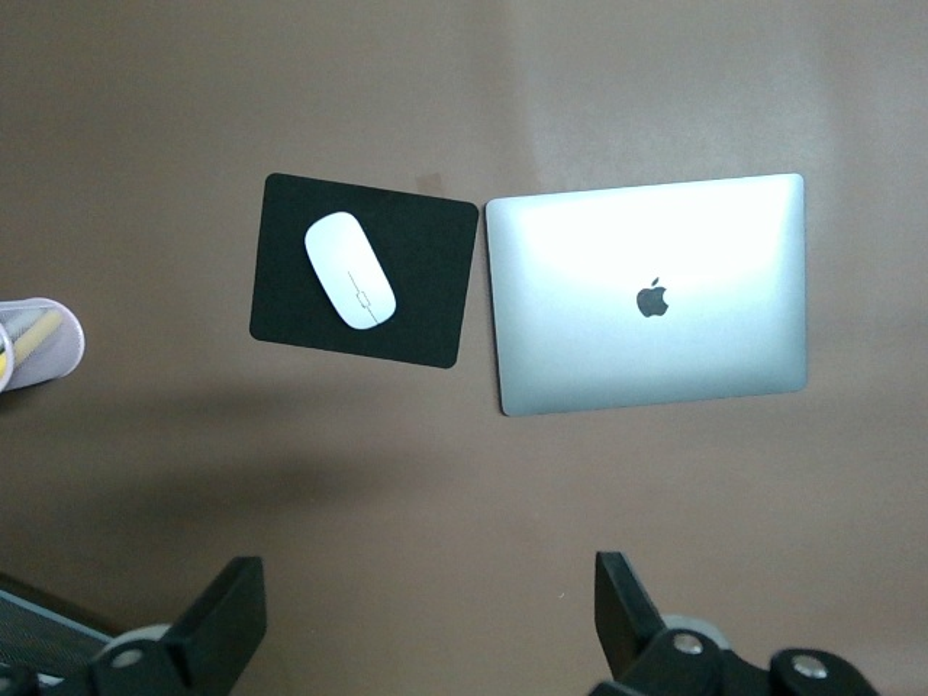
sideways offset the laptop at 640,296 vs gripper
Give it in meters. 0.175 m to the right
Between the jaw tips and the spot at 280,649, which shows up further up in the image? the jaw tips
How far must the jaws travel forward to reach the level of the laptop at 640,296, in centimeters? 38.7 cm
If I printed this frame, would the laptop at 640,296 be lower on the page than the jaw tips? no
